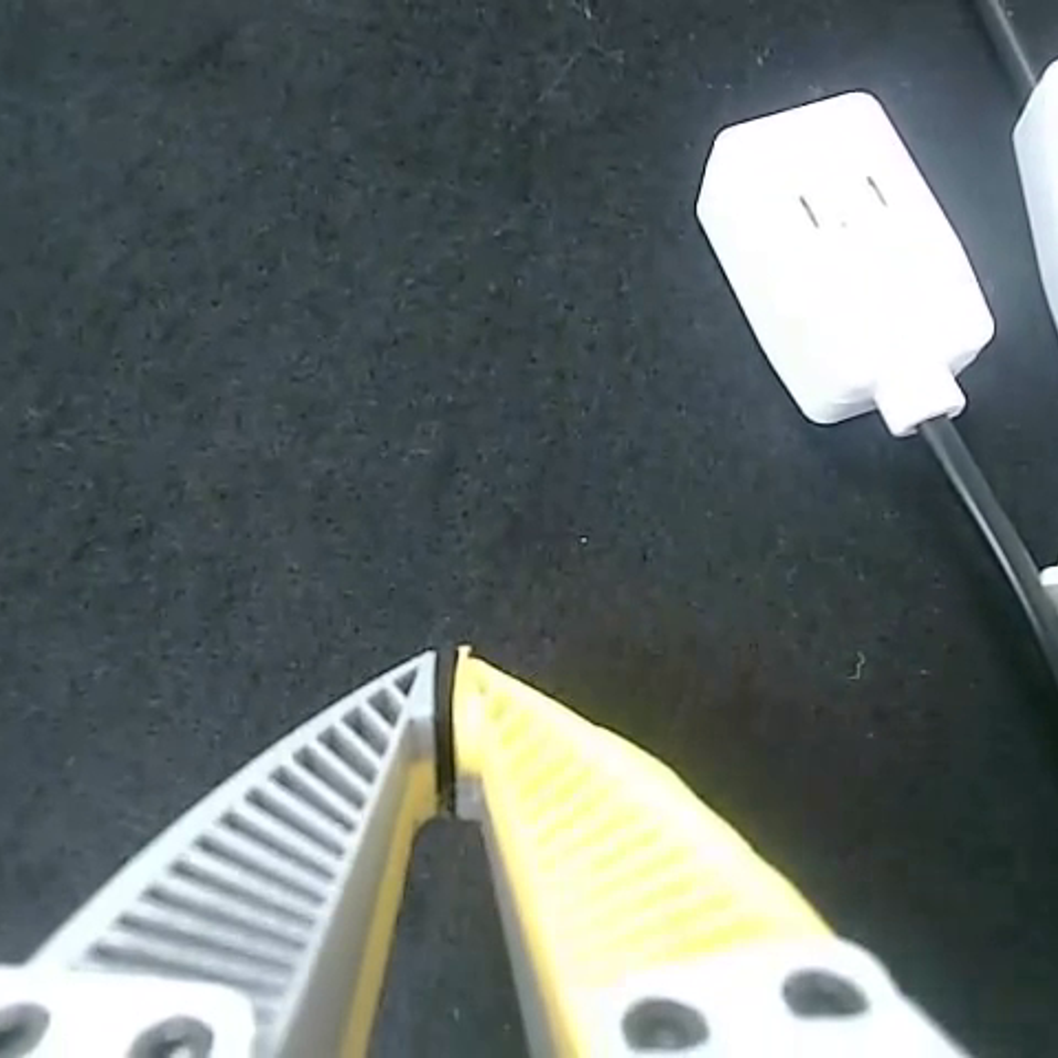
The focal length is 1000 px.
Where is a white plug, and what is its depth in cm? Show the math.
Position in the image: (840, 254)
Endpoints: (774, 117), (923, 422)
Apparent size = sqrt((923 - 774)^2 + (422 - 117)^2) = 339 px
Actual size: about 5.5 cm
Depth = focal length * actual size / apparent size = 1000 * 5.5 / 339 = 16.2 cm
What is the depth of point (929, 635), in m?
0.160
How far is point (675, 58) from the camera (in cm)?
19.0
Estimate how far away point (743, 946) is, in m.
0.083
